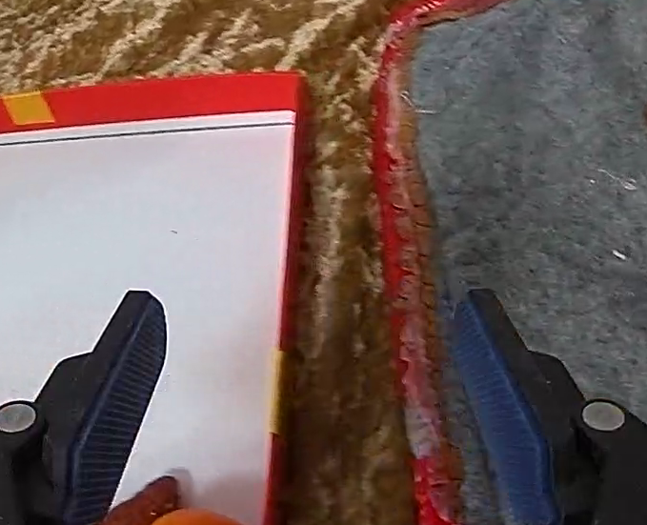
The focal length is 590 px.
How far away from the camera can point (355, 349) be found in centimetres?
19.2

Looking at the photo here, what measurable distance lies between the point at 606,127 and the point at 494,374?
0.520 ft

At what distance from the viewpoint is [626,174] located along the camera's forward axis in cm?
20.3

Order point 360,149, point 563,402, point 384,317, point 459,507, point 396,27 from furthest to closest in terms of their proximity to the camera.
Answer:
1. point 396,27
2. point 360,149
3. point 384,317
4. point 459,507
5. point 563,402

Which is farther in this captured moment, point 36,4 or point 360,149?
point 36,4

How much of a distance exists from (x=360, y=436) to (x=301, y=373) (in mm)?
28

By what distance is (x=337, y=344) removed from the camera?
19.3 centimetres

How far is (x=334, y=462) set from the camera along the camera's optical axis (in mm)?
176

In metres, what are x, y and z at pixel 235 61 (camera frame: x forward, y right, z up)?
(0.262, -0.042, 0.094)

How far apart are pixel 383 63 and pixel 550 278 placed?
0.373 ft

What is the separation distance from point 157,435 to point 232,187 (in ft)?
0.335

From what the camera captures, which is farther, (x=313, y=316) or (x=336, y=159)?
(x=336, y=159)

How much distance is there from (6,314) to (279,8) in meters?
0.195

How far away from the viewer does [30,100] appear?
24.5cm

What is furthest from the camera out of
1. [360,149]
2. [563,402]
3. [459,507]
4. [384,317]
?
[360,149]

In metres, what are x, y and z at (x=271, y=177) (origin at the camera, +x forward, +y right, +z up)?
(0.232, -0.021, 0.034)

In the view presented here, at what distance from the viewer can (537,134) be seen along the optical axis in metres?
0.214

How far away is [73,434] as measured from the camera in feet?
0.249

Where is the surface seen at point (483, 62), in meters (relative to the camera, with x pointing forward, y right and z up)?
(0.220, 0.065, 0.079)

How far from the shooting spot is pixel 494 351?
96 mm

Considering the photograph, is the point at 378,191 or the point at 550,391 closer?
the point at 550,391

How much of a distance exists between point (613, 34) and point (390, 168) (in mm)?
120

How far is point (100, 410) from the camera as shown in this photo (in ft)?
0.272
